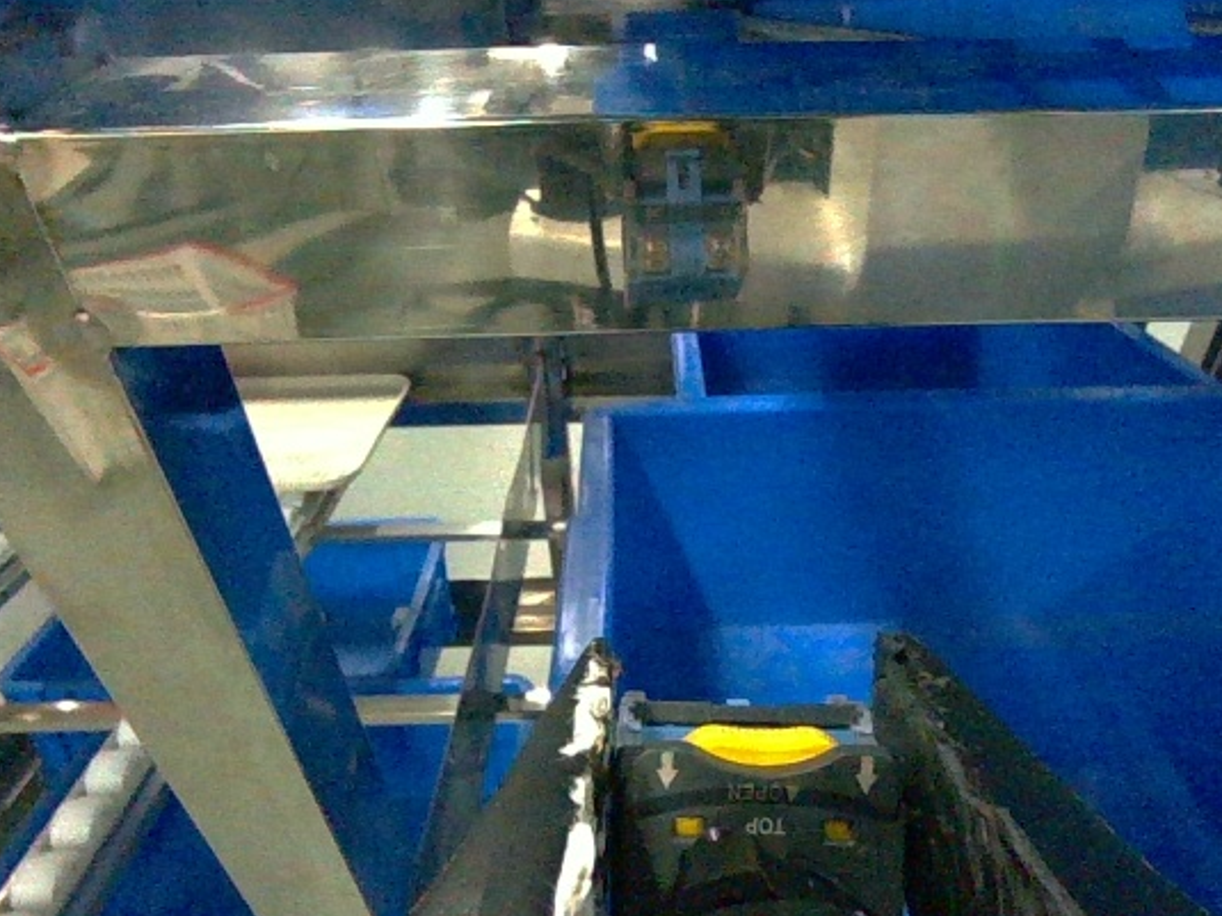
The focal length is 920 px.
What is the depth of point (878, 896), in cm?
8.2
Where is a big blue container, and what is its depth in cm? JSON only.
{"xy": [1154, 364], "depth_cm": 65.6}
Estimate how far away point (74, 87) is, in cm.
14.9
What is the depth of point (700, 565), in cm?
59.3
